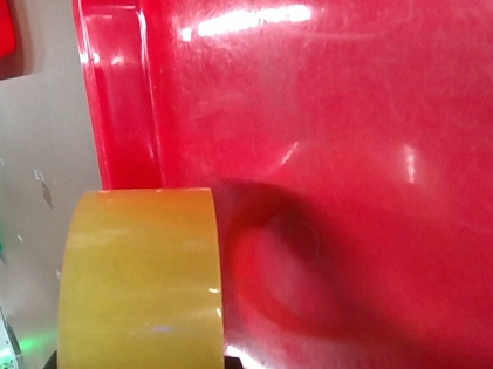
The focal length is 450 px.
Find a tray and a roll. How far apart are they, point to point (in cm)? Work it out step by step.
Tray: pixel (349, 82), depth ≈ 14.5 cm
Roll: pixel (142, 328), depth ≈ 12.9 cm
Difference in the image plane ≈ 10.0 cm
Depth difference = 14.5 − 12.9 = 1.6 cm
Total distance = √(difference in the image plane² + depth difference²) = √(10.0² + 1.6²) = 10.1 cm
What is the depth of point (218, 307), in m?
0.13
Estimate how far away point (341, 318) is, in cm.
17.7
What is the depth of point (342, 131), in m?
0.15
